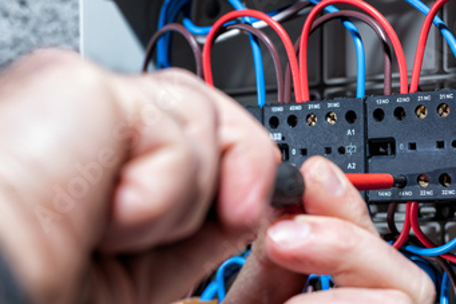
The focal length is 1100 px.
Straight-line distance, the surface at <186, 98> to the screwdriver near <297, 185>? Roughly is fine.

7 centimeters

Estimate the real-world distance between the surface at <453, 275> and the surface at <122, 51>. Roughly is fine.

23 centimeters

Need depth of the screwdriver from the camera. Roughly is fine.

39 centimeters

Report the depth value at the surface at <453, 275>. Roughly is fine.

55 centimeters

